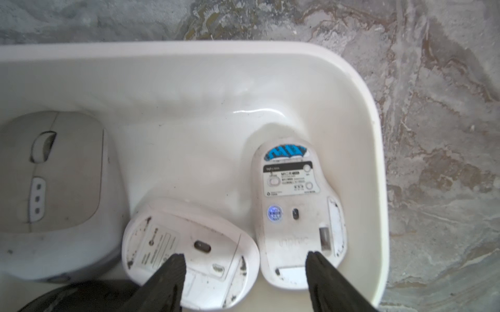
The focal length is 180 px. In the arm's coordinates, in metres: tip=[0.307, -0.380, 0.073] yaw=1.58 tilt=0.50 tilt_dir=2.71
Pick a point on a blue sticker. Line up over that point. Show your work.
Blue sticker: pixel (274, 213)
Where the gripper would land: (237, 236)
Offset right in the image ≈ 0.029 m
Offset up in the image ≈ 0.013 m
Image right, in the arm's axes = (cos(yaw), sin(yaw)) = (cos(1.58), sin(1.58)) = (-0.009, 1.000)
Image up, in the arm's axes = (-sin(yaw), cos(yaw)) = (-1.000, -0.009)
Move = offset right × image right + offset up × image up = 0.029 × (-0.009, 1.000) + 0.013 × (-1.000, -0.009) = (-0.013, 0.029) m
Target = tip + move = (0.307, -0.380) + (-0.013, 0.029) = (0.294, -0.351) m
Length of the move = √((-0.013)² + 0.029²) = 0.032 m
Already lined up (within 0.02 m)? 0.032 ≥ 0.02, so no
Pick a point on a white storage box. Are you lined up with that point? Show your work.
White storage box: pixel (378, 161)
Where the gripper would land: (237, 236)
Offset right in the image ≈ 0.075 m
Offset up in the image ≈ 0.049 m
Image right, in the arm's axes = (cos(yaw), sin(yaw)) = (cos(1.58), sin(1.58)) = (-0.009, 1.000)
Image up, in the arm's axes = (-sin(yaw), cos(yaw)) = (-1.000, -0.009)
Move = offset right × image right + offset up × image up = 0.075 × (-0.009, 1.000) + 0.049 × (-1.000, -0.009) = (-0.050, 0.075) m
Target = tip + move = (0.307, -0.380) + (-0.050, 0.075) = (0.257, -0.305) m
Length of the move = √((-0.050)² + 0.075²) = 0.090 m
Lined up (within 0.02 m)? 0.090 ≥ 0.02, so no
